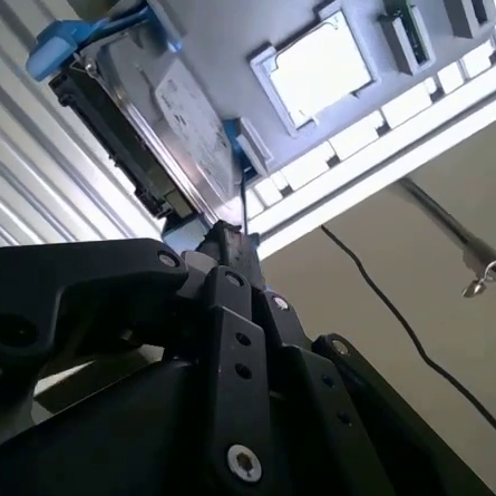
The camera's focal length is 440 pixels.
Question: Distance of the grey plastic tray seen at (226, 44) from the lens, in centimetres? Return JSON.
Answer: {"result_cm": 26.8}

